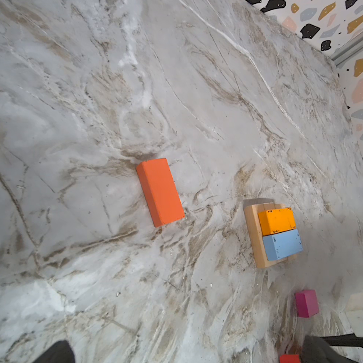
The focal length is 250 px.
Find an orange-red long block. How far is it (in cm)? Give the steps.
Location: (160, 191)
Edge pixels: (149, 160), (170, 223)
Size in pixels = √((170 − 149)² + (223 − 160)²) = 66 px
Physical size ≈ 6.1 cm
Depth = focal length × physical size / size in pixels = 250 × 6.1 / 66 = 23.1 cm
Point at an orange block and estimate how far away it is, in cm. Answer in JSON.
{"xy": [276, 220], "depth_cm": 31.8}
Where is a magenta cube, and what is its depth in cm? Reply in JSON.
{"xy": [306, 303], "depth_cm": 34.1}
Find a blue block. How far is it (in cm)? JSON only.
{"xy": [282, 245], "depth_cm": 31.3}
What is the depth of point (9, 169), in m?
0.184
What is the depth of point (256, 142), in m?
0.381
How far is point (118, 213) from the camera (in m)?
0.227
